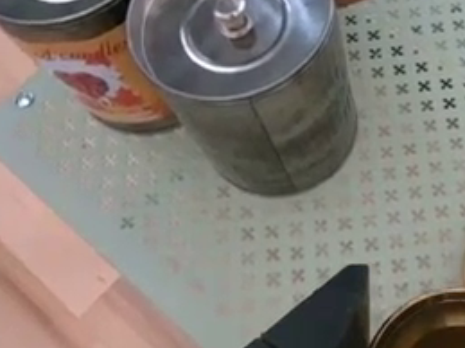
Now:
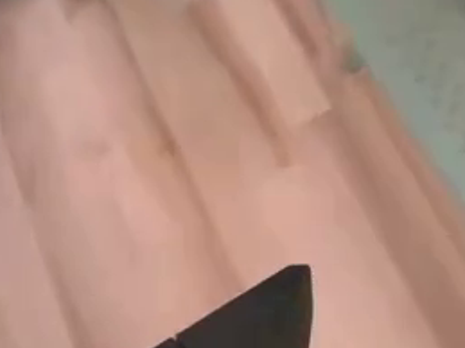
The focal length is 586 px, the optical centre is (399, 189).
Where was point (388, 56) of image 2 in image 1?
[129, 243]
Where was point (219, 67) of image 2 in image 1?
out of view
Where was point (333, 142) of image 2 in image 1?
[129, 316]
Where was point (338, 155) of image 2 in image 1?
[139, 329]
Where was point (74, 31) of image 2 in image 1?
out of view
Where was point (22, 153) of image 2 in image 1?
out of view
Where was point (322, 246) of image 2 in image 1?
out of view
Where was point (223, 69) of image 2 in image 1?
out of view
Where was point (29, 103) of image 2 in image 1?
out of view
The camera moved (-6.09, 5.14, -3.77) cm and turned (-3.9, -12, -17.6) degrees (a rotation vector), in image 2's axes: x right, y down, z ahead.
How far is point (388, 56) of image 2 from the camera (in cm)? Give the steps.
In image 1: (129, 243)
Lens distortion: small
Corrected for the turn = (129, 243) rotated by (3.9, 12, 17.6) degrees = (267, 141)
Parallax in x = 267 - 388 = -121 px
Pixels from centre = 267 - 399 = -132 px
Depth = (focal length * move right - pixels from centre * move ahead) / parallax = (586 * (-6.09) - (-132) * (-3.77)) / (-121) = (-3568.74 - 497.64) / (-121) = -4066.38 / (-121) = 33.6 cm
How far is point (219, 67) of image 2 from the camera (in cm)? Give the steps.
In image 1: out of view, so can't triangulate
Depth by eye ~ 52.2 cm
